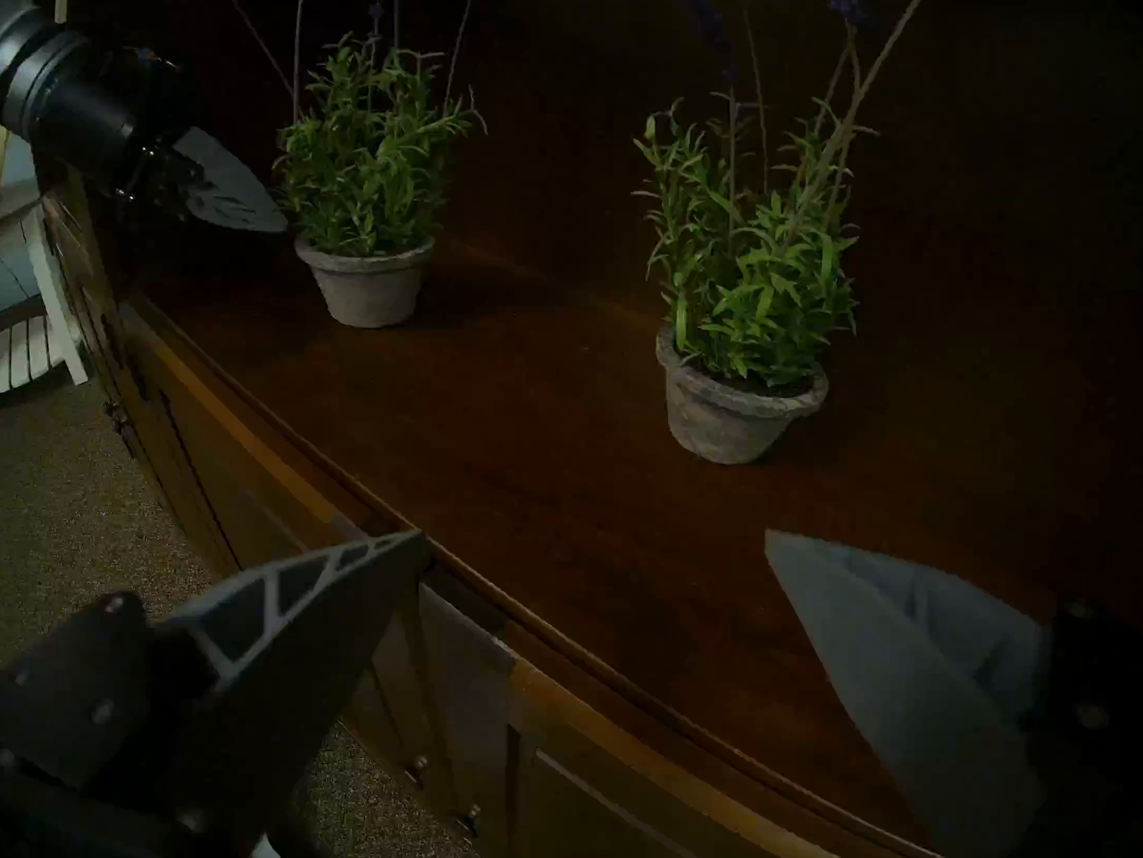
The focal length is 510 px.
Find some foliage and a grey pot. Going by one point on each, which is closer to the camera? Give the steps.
Foliage: pixel (361, 166), depth ≈ 31.3 cm
Grey pot: pixel (718, 422), depth ≈ 27.8 cm
Compare the depths: 27.8 < 31.3
Closer to the camera: grey pot
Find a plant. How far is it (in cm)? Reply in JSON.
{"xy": [755, 289], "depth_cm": 23.5}
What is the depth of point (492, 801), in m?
0.348
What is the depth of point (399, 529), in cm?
24.2
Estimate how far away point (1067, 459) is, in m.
0.303
